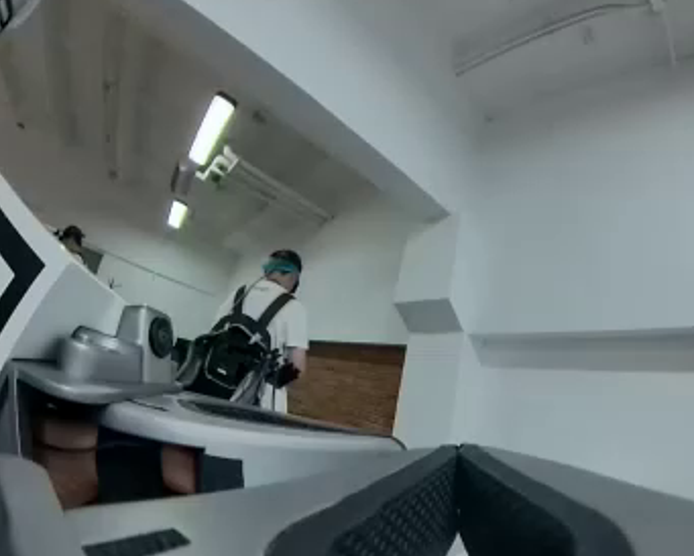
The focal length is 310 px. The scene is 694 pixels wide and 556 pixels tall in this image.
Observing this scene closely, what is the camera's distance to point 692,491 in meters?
0.481

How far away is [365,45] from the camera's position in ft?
4.669

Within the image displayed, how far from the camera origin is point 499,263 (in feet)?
4.792

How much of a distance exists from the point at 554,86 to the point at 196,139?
290.5 cm

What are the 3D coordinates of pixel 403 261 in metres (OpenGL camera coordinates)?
(0.333, 0.099, -1.824)

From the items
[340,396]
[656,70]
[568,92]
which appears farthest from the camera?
[340,396]

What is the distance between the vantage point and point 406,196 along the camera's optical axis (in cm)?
168.9

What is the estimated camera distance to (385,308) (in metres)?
2.175

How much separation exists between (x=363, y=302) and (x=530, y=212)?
1.415 m

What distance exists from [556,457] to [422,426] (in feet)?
2.270

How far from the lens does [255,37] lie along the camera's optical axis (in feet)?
3.699

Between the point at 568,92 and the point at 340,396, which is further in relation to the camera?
the point at 340,396

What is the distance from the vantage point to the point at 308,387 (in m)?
2.882

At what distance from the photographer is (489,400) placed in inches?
54.51

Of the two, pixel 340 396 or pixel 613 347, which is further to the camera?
pixel 340 396

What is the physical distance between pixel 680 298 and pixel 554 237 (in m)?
0.661

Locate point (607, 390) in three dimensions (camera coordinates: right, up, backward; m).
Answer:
(1.051, -0.483, -0.914)

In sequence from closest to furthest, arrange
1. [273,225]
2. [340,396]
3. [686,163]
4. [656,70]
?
[686,163] < [656,70] < [340,396] < [273,225]

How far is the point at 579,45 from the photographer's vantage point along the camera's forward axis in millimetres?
1206

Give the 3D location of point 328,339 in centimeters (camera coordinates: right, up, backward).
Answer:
(-16.4, -50.9, -263.8)

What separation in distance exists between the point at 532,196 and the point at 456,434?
1.336 meters

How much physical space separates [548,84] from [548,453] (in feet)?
7.244

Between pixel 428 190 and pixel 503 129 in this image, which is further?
pixel 503 129
